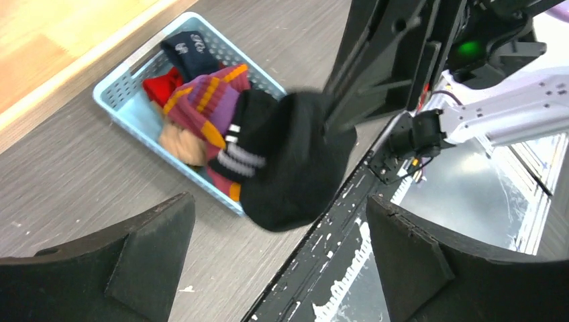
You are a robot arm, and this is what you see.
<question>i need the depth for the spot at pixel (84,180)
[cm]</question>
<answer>42cm.</answer>
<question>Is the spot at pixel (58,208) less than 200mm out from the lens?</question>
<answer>No.</answer>
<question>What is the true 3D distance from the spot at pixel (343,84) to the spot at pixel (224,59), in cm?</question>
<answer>38cm.</answer>
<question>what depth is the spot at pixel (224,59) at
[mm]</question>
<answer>503mm.</answer>
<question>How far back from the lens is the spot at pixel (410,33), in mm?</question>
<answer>185mm.</answer>
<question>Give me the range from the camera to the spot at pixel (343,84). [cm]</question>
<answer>18cm.</answer>
